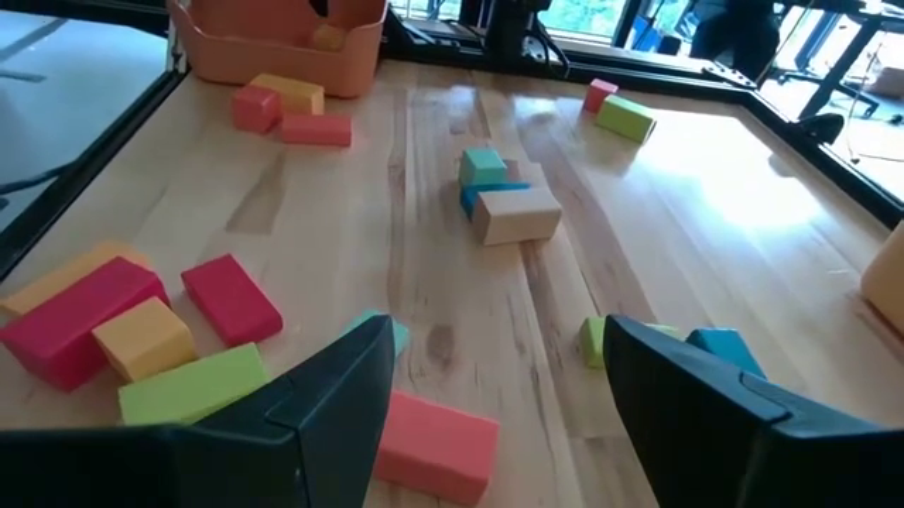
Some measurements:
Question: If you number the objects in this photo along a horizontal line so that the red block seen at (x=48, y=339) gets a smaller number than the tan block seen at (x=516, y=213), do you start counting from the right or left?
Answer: Left

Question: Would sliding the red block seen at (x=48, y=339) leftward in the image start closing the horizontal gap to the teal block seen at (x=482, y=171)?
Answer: No

